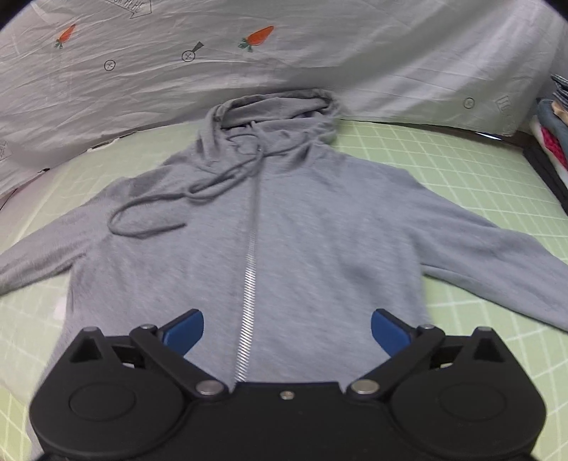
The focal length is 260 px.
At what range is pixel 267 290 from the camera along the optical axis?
218 millimetres

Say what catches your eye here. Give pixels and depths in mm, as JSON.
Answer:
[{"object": "bed", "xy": [444, 156], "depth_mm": 390}, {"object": "hoodie", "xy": [302, 231], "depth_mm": 254}, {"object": "zipper", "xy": [250, 277], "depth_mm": 227}, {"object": "sheet", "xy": [320, 64], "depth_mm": 417}, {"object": "drawstring", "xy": [163, 196], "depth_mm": 295}]

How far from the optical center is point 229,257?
24.1 centimetres

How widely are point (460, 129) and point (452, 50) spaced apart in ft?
0.636

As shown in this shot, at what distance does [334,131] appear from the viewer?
0.405 metres

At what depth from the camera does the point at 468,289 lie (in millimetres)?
216

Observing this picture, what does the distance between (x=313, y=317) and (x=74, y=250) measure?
31.4cm

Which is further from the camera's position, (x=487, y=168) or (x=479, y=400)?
(x=487, y=168)

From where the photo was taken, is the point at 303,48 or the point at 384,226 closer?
the point at 384,226

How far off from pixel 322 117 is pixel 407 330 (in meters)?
0.445

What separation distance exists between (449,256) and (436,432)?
9.58 inches

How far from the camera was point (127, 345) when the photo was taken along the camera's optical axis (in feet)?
0.244

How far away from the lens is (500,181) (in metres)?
0.350

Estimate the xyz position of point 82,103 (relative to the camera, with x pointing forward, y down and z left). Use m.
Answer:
(0.403, -0.333, 0.480)

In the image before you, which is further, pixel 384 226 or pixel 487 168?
pixel 487 168

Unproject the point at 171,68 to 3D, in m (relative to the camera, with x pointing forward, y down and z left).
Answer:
(0.410, -0.361, 0.241)

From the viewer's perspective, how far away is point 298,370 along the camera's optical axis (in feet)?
0.563

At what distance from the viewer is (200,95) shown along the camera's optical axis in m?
0.459
